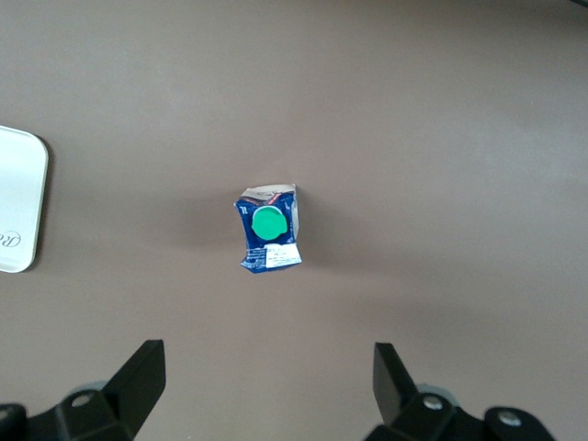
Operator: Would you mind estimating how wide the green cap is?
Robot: Around 3.3cm.
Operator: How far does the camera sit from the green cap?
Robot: Around 35.6cm.
